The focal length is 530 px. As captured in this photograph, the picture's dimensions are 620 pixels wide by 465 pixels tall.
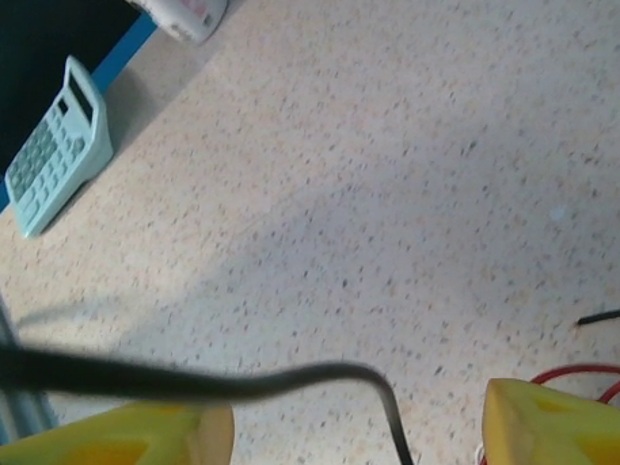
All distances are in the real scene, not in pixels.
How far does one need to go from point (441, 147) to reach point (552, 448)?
251mm

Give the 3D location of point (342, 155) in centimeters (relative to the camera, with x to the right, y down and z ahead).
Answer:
(2.1, -5.0, 33.8)

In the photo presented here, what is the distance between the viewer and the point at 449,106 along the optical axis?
0.31 m

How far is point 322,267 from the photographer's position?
309mm

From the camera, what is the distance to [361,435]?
254 millimetres

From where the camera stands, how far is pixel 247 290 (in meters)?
0.33

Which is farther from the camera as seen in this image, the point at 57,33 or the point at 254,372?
the point at 57,33

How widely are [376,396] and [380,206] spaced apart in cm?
10.6

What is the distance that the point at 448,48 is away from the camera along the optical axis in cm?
32.9

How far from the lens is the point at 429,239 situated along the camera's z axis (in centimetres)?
28.0

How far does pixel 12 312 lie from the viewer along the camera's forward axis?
454 mm

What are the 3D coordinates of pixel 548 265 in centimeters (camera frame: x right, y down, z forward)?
(11.1, 1.5, 24.1)

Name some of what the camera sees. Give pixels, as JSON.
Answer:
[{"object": "raised black cable", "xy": [322, 377]}]

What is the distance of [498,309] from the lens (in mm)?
245

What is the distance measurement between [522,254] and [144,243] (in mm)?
272

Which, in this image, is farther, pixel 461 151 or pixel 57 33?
pixel 57 33

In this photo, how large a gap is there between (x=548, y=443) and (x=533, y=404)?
0.01m

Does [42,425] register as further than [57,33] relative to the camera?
No
